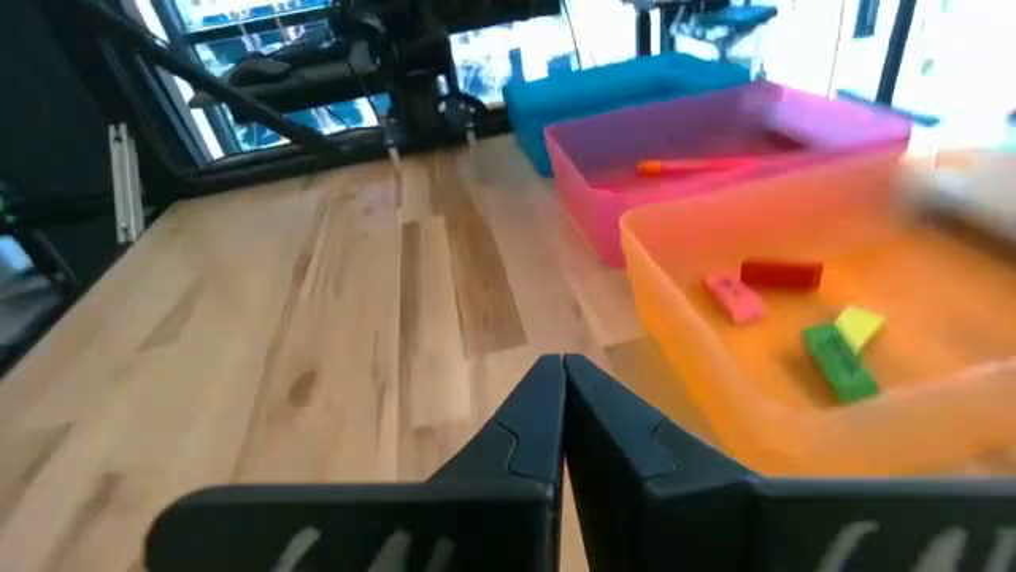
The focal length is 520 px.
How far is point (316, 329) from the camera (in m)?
0.392
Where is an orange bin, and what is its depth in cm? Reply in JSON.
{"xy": [915, 269], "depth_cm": 34.9}
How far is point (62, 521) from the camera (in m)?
0.275
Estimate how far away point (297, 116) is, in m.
0.984
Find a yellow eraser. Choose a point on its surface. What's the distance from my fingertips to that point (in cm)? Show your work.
Where the fingertips would meet: at (568, 375), depth ≈ 10.9 cm
Yellow eraser: at (859, 323), depth ≈ 30.5 cm
Forward = object depth - fingertip depth = 30.5 - 10.9 = 19.6 cm
Right of the fingertips ≈ 19.3 cm
Down from the fingertips ≈ 0.3 cm
Total distance = sqrt(forward^2 + right^2 + down^2) = sqrt(19.6^2 + 19.3^2 + 0.3^2) = 27.5 cm
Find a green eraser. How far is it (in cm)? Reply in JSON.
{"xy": [842, 366], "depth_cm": 27.3}
